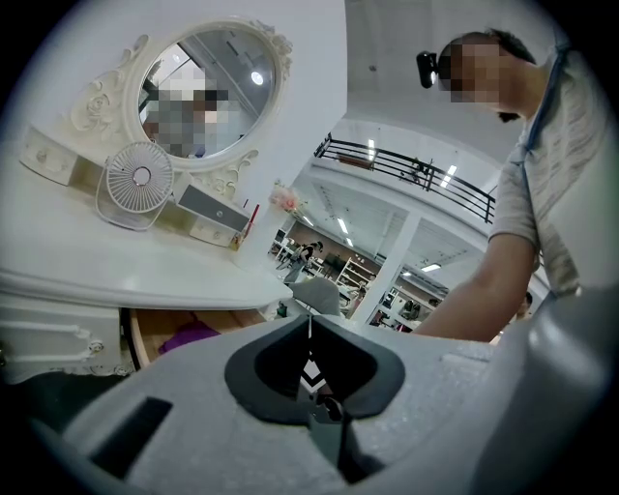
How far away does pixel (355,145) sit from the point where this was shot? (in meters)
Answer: About 3.172 meters from the camera.
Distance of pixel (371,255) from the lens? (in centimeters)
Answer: I'd say 495.0 centimeters.
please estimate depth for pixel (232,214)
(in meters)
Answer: About 0.446 meters from the camera.
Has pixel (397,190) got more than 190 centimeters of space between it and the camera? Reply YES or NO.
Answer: YES
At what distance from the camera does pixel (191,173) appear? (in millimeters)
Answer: Its depth is about 390 millimeters.
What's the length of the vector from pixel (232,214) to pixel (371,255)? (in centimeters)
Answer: approx 515.0 centimeters
